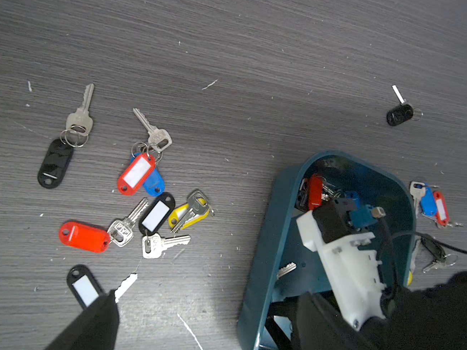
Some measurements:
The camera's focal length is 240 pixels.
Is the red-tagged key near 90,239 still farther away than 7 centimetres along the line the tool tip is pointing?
Yes.

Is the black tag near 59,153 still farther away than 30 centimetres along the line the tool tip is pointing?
No.

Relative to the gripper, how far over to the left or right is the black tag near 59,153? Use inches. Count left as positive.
+5.6

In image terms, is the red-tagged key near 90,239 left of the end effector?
Yes.

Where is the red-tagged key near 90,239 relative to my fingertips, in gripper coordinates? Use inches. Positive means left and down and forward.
+4.4, +3.0, +5.0

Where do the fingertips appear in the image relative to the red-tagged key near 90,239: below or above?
Below.

